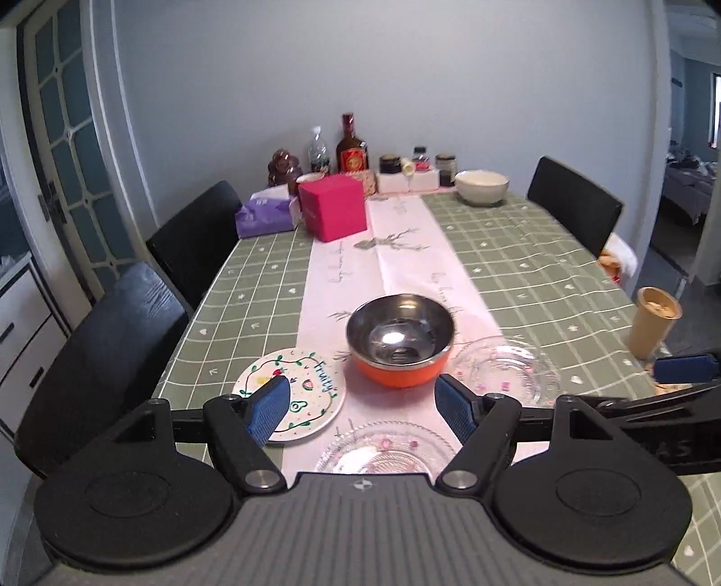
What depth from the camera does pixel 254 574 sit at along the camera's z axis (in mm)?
35

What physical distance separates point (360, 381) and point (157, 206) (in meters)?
1.096

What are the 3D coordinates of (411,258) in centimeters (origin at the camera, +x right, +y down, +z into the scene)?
(9.6, -8.4, 64.2)

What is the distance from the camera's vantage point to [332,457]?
0.327 m

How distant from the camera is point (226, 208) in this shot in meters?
0.842

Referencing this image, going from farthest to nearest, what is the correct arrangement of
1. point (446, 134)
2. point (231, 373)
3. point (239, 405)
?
point (446, 134) → point (231, 373) → point (239, 405)

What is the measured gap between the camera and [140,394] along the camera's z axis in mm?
415

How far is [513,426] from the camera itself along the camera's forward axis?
8.2cm

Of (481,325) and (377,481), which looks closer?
(377,481)

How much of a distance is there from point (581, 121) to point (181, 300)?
1341 millimetres

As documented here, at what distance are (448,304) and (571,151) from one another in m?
0.940

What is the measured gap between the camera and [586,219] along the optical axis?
0.617m

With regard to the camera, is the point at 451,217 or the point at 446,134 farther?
the point at 446,134

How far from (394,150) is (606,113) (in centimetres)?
84.6

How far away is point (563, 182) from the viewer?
72.0 centimetres

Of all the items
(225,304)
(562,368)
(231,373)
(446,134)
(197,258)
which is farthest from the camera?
(446,134)

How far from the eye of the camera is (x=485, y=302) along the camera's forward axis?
20.11 inches

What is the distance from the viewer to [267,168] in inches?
39.17

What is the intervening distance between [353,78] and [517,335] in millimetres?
850

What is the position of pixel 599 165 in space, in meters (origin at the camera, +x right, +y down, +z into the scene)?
(0.913, -0.522, 0.978)

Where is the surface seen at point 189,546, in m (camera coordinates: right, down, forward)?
(-0.027, 0.039, 0.037)

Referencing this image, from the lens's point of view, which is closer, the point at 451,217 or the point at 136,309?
the point at 136,309

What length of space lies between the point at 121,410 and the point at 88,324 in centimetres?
14.1
